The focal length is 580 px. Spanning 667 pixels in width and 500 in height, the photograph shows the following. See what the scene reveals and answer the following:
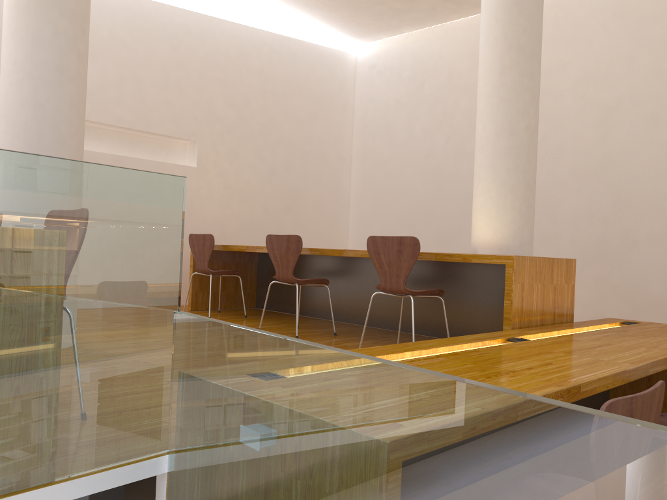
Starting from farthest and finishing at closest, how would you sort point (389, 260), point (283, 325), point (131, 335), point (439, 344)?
point (283, 325) > point (389, 260) > point (439, 344) > point (131, 335)

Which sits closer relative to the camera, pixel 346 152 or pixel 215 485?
pixel 215 485

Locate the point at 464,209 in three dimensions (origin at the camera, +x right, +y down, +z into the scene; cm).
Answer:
(140, -43, 614)

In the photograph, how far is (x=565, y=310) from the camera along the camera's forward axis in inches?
134

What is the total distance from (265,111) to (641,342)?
474cm

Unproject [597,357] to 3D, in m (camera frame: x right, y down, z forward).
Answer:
(0.99, 0.40, 2.16)

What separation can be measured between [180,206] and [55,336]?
1.54ft

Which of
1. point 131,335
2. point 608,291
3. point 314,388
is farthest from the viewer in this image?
point 608,291

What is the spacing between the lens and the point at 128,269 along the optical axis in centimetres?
150

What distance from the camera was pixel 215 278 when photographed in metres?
5.38

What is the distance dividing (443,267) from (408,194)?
266cm

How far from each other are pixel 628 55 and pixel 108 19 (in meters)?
4.58

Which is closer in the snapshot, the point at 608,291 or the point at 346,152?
the point at 608,291

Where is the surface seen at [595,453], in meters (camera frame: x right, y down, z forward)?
(0.32, 0.25, 0.70)

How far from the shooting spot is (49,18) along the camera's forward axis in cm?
302

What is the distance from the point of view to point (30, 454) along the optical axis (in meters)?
1.33

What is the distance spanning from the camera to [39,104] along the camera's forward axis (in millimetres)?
3004

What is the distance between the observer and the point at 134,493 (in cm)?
222

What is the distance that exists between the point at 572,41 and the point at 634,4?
0.56m

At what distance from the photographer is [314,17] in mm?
6501

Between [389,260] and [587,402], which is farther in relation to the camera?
[587,402]

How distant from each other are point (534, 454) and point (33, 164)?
3.91 feet

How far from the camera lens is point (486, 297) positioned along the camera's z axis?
12.8 feet
